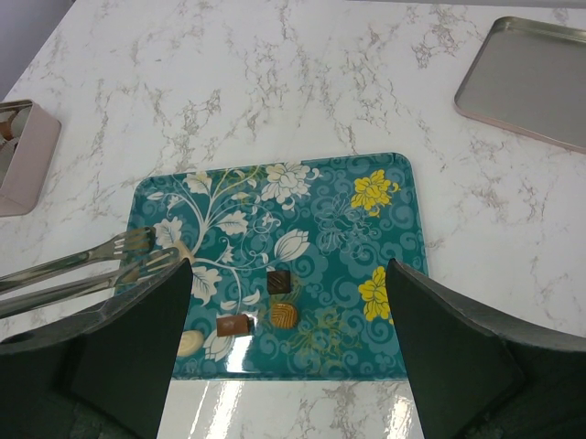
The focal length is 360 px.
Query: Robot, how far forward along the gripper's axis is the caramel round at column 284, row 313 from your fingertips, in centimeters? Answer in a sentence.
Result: Projected onto the approach axis, the distance from the fingertips to the caramel round at column 284, row 313 comes to 9.6 centimeters.
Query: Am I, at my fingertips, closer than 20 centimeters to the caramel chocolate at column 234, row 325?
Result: No
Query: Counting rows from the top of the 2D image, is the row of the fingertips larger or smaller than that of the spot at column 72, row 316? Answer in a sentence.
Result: The row number is smaller for the fingertips.
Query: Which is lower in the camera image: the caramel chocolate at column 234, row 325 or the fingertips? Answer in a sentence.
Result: In the camera image, the caramel chocolate at column 234, row 325 appears lower than the fingertips.
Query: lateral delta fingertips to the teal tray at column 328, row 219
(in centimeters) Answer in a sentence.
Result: The TCP must translate sideways to align with the teal tray at column 328, row 219, by 4.9 centimeters to the right.
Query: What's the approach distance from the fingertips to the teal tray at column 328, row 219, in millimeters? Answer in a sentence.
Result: Counting only the direction the gripper points, the teal tray at column 328, row 219 is ahead of the jaw tips by 207 millimeters.
